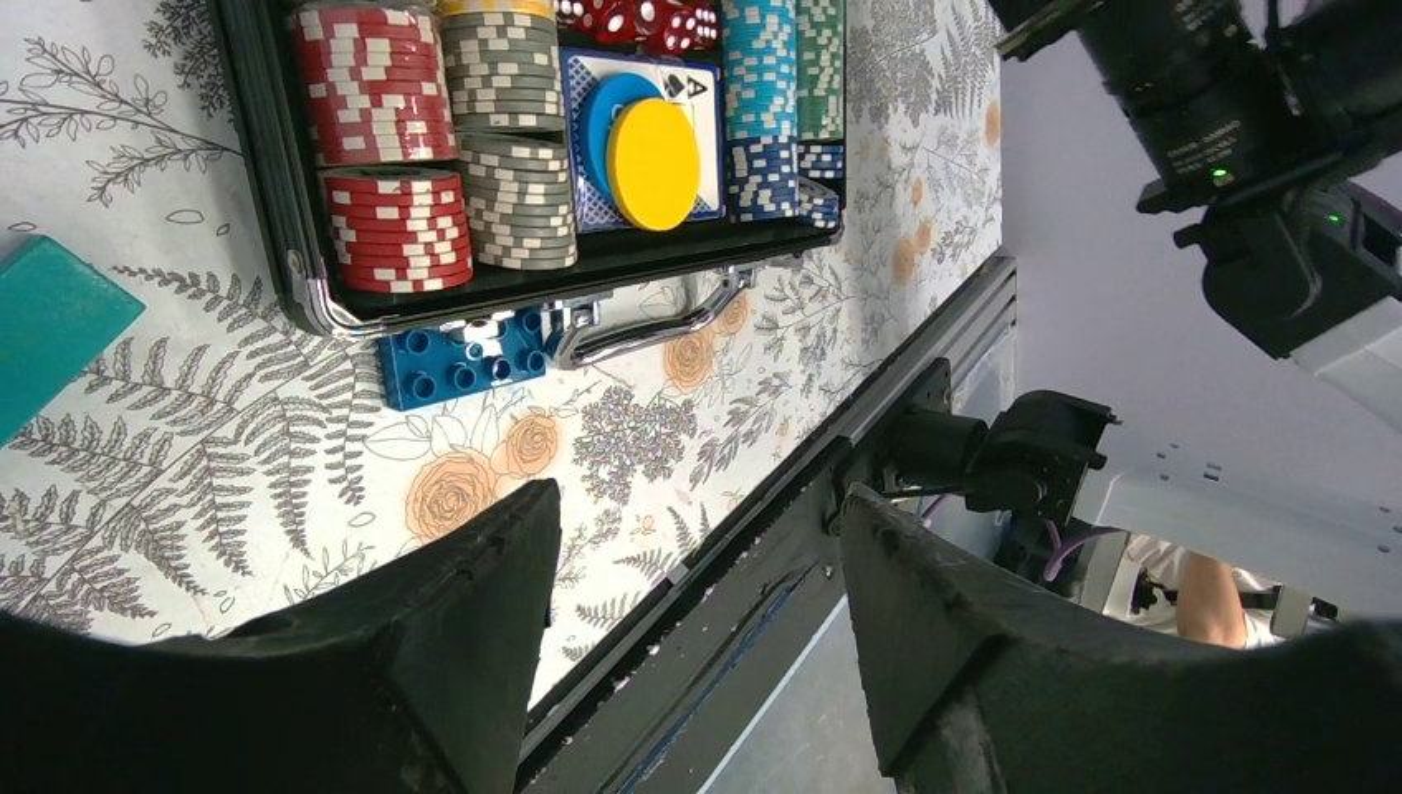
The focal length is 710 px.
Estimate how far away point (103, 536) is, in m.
0.192
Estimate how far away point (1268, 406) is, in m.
0.689
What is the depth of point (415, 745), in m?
0.076
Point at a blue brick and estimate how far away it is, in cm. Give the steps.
Pixel: (435, 368)
Edge pixels: (381, 375), (545, 347)
Apparent span = sqrt((545 - 381)^2 + (375 - 347)^2) = 166 px
Physical span ≈ 6.1 cm
Depth = focal length * physical span / apparent span = 710 * 6.1 / 166 = 26.1 cm
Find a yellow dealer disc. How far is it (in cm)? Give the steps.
Pixel: (655, 156)
Edge pixels: (653, 98), (653, 230)
Apparent span = 230 - 98 = 132 px
Physical span ≈ 5.0 cm
Depth = focal length * physical span / apparent span = 710 * 5.0 / 132 = 26.9 cm
